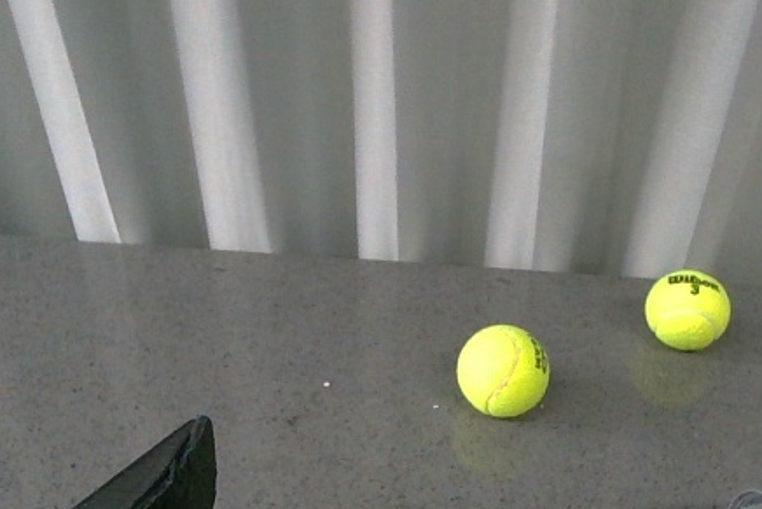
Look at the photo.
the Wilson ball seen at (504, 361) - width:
66 millimetres
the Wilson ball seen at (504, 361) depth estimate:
488 millimetres
